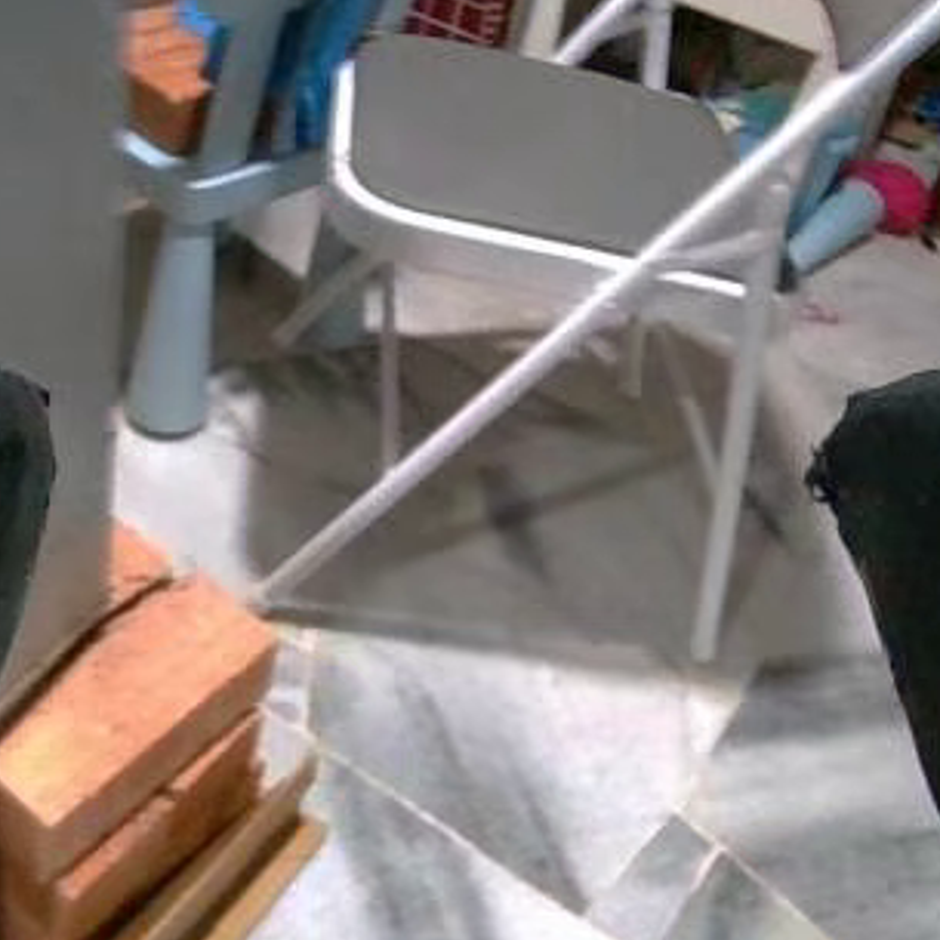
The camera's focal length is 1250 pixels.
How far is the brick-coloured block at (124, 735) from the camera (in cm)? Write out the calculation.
True size ≈ 10.0 cm
Edge pixels: (63, 665), (165, 781)
Size in the image = √((165 - 63)² + (781 - 665)²) = 154 px
Distance = focal length × true size / size in the image = 1250 × 10.0 / 154 = 81.2 cm
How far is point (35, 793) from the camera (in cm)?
74.6
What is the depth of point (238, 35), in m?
1.093
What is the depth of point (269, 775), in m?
0.995
